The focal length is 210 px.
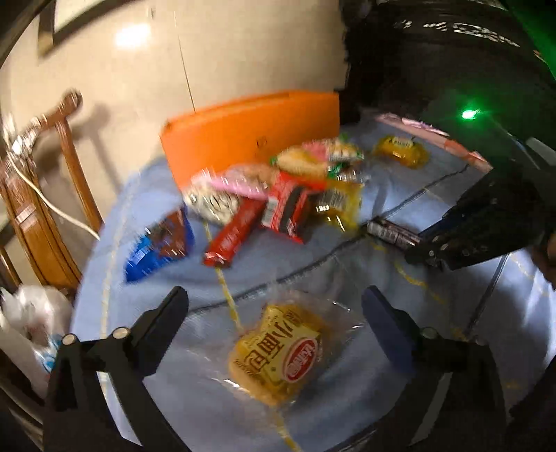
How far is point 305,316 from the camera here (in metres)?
0.128

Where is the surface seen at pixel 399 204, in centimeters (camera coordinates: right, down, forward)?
(16.5, -3.4, 25.1)

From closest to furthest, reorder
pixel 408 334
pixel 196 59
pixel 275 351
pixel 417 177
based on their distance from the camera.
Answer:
1. pixel 408 334
2. pixel 275 351
3. pixel 417 177
4. pixel 196 59

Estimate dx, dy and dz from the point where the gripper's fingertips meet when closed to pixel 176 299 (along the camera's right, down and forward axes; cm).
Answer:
(-4.6, -0.2, -4.1)

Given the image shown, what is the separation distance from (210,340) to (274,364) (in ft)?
0.253

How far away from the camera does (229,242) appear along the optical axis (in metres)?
0.220

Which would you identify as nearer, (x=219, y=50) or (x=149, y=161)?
(x=219, y=50)

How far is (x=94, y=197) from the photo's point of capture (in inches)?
19.54

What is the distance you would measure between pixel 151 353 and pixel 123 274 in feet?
0.709

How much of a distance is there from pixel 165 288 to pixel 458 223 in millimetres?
293

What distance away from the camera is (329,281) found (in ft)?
0.605

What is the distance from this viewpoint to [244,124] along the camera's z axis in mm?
316

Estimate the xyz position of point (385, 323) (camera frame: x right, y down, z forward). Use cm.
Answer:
(4.7, 4.0, 7.7)

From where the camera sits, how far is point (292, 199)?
218mm

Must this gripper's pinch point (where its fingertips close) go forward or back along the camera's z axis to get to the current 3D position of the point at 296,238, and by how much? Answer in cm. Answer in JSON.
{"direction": "forward", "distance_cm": 9.3}

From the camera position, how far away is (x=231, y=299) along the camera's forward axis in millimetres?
183

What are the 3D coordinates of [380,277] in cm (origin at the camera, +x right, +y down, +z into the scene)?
(9.6, 4.4, 17.6)

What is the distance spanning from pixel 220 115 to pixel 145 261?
9.36 inches

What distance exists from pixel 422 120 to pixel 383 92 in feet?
0.599

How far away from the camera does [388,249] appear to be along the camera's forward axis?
0.198m

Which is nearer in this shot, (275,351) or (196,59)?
(275,351)

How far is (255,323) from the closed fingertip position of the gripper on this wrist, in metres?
0.055

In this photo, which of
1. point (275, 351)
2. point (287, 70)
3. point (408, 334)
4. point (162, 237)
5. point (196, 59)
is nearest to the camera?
point (408, 334)

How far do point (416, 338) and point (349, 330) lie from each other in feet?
0.311

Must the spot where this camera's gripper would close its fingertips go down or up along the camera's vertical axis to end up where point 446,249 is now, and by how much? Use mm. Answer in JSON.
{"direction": "up", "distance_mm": 22}

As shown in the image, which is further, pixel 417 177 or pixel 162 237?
pixel 417 177

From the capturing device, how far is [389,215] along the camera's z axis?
0.237 meters
